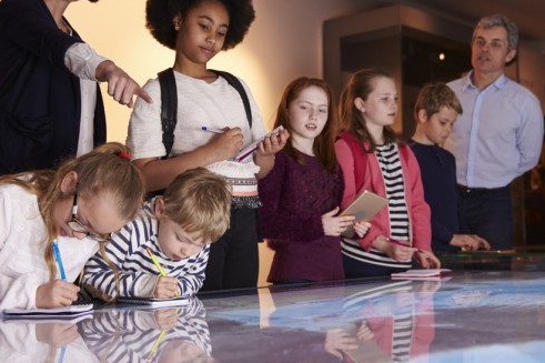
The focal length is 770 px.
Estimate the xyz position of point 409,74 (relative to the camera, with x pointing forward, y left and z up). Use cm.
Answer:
(513, -93, 72)

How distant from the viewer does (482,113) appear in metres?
3.21

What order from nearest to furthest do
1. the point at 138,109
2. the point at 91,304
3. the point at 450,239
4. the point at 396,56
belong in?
the point at 91,304 → the point at 138,109 → the point at 450,239 → the point at 396,56

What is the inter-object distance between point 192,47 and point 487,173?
1529mm

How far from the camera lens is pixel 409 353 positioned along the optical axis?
0.80 m

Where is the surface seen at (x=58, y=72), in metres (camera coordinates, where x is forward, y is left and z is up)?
(1.84, 0.51, 0.26)

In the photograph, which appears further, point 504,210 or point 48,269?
point 504,210

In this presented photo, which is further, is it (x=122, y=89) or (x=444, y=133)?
(x=444, y=133)

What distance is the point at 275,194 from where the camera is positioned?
228cm

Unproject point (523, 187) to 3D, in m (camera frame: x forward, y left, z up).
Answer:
(6.81, -2.26, -0.05)

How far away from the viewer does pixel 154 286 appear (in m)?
1.60

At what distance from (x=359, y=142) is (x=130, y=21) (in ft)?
7.03

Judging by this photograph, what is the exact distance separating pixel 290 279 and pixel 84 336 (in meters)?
1.23

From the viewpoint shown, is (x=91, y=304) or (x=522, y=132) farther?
(x=522, y=132)

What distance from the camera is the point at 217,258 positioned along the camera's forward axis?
2.00 metres

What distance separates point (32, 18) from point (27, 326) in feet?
2.75

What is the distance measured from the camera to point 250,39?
490cm

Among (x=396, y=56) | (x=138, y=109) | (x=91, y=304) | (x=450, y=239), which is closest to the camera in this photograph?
(x=91, y=304)

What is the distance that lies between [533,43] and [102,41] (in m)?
5.07

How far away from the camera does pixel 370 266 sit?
2.46 m

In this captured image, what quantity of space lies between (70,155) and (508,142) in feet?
6.48

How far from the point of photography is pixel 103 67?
1.66 metres

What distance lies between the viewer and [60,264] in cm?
154
